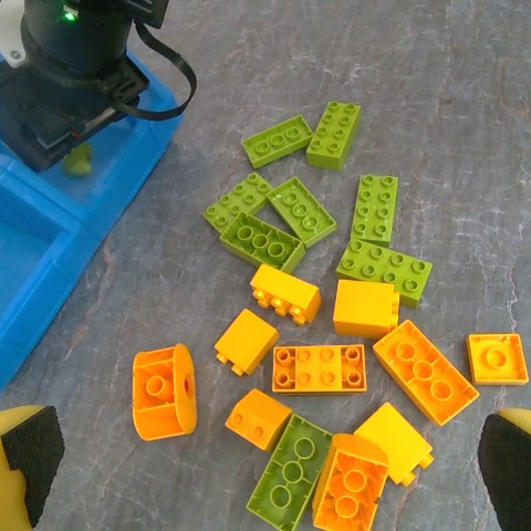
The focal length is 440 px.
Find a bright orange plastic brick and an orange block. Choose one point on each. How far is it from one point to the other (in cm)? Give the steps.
Bright orange plastic brick: at (431, 382), depth ≈ 28.1 cm
Orange block: at (260, 417), depth ≈ 28.4 cm
Difference across the image ≈ 11.4 cm
Depth difference = 28.4 − 28.1 = 0.3 cm
Distance = √(difference across the image² + depth difference²) = √(11.4² + 0.3²) = 11.4 cm
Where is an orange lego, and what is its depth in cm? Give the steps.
Pixel: (164, 373)
Opposite edges: (161, 349), (166, 437)
Apparent size = √((166 − 161)² + (437 − 349)²) = 88 px
True size ≈ 6.0 cm
Distance from the camera = focal length × true size ÷ apparent size = 440 × 6.0 ÷ 88 = 30.0 cm
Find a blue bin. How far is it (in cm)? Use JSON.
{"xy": [9, 235], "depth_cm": 44.3}
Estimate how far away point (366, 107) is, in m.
0.425
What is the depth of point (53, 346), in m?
0.375
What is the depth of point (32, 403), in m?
0.354
